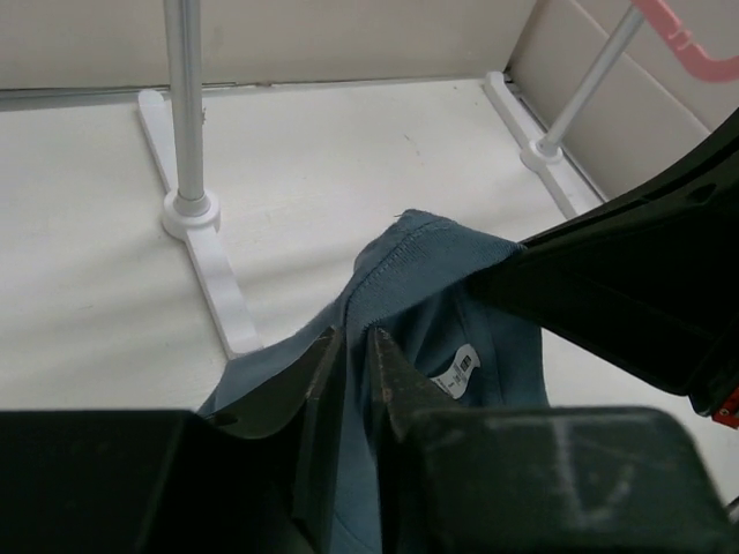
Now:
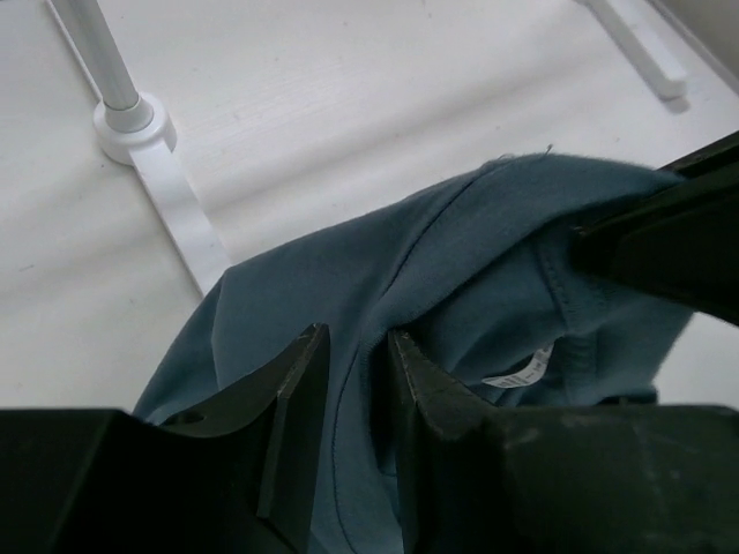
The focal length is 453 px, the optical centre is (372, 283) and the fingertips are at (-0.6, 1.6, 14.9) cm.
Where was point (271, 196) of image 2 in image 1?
[290, 280]
